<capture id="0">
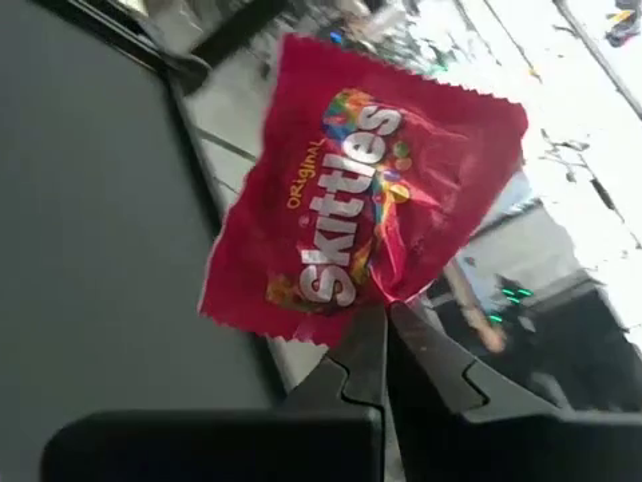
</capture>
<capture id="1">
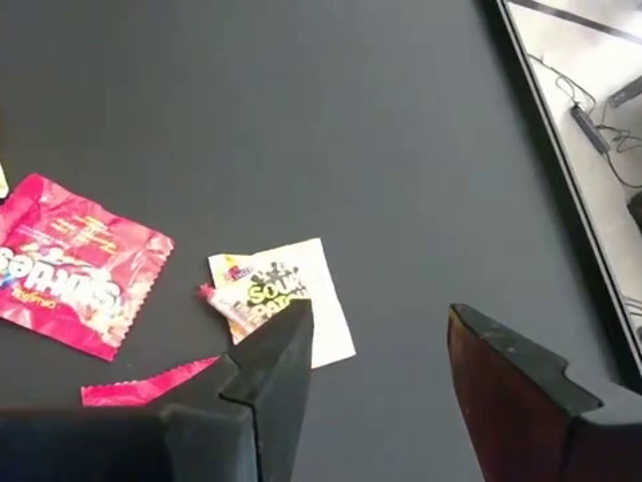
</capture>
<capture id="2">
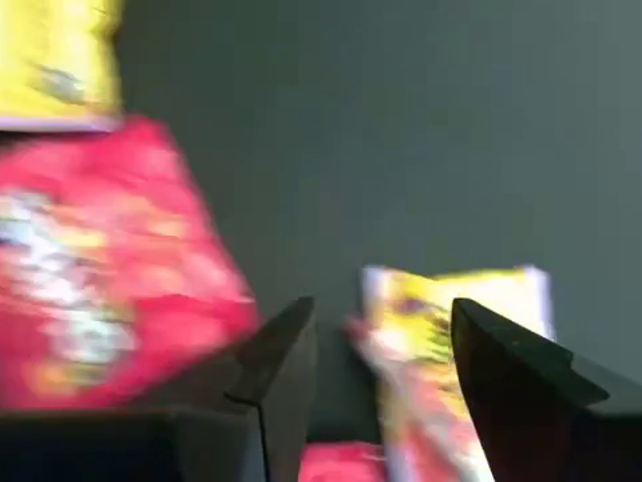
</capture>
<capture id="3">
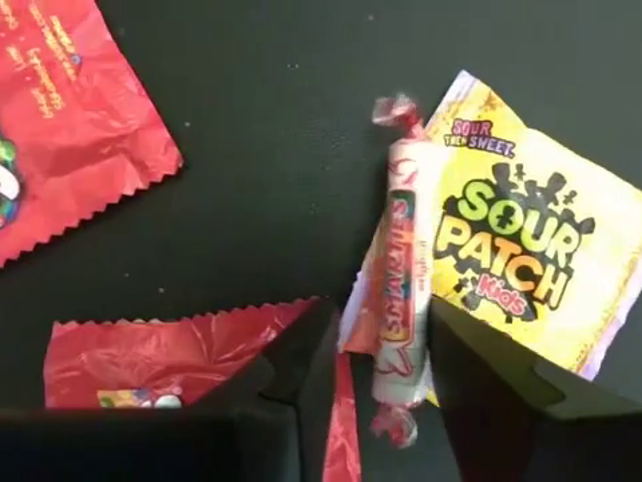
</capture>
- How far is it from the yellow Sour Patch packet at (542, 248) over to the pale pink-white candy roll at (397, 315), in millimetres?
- distance from the yellow Sour Patch packet at (542, 248) to the pale pink-white candy roll at (397, 315) is roughly 46 millimeters
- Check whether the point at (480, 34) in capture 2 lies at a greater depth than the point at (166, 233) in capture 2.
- Yes.
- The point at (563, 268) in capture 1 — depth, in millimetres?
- Measured from the camera, the point at (563, 268) in capture 1 is 409 millimeters away.
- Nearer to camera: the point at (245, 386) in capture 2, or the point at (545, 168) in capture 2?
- From the camera's viewpoint, the closer of the point at (245, 386) in capture 2 and the point at (545, 168) in capture 2 is the point at (245, 386) in capture 2.
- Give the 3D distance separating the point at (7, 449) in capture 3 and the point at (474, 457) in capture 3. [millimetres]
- The direct distance between the point at (7, 449) in capture 3 and the point at (474, 457) in capture 3 works out to 69 millimeters.
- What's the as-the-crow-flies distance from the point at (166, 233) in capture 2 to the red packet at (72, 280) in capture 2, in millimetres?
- Measured point to point, the point at (166, 233) in capture 2 and the red packet at (72, 280) in capture 2 are 31 millimeters apart.
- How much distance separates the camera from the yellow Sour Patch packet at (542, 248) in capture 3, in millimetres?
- The distance from the camera to the yellow Sour Patch packet at (542, 248) in capture 3 is 114 millimeters.
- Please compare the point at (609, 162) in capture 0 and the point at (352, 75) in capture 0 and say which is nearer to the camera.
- Between the point at (352, 75) in capture 0 and the point at (609, 162) in capture 0, the nearer to the camera turns out to be the point at (352, 75) in capture 0.
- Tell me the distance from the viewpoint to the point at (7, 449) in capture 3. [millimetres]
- From the lens, the point at (7, 449) in capture 3 is about 36 millimeters away.
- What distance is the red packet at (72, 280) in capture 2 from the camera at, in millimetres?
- Seen from the camera, the red packet at (72, 280) in capture 2 lies at a depth of 138 millimeters.
